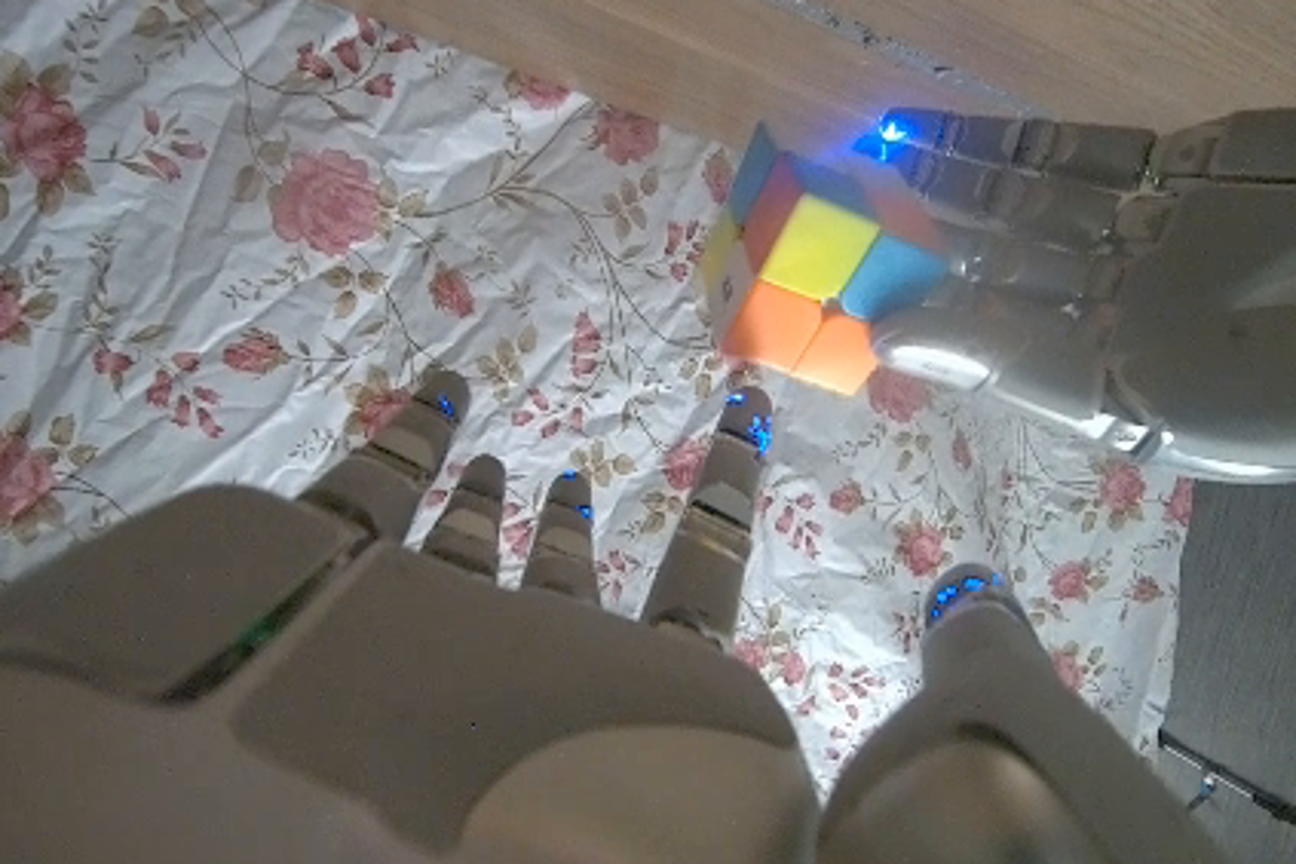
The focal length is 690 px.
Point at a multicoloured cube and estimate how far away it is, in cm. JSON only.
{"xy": [825, 252], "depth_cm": 17.6}
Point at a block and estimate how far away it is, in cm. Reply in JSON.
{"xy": [902, 271], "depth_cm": 18.1}
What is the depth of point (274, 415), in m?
0.57
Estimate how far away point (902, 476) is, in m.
0.74
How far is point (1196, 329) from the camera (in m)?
0.17
